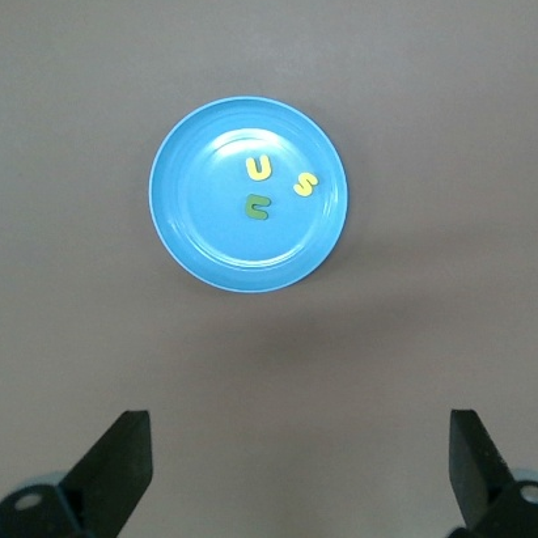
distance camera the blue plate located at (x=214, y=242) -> ~52.9 centimetres
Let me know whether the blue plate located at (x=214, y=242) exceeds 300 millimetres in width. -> no
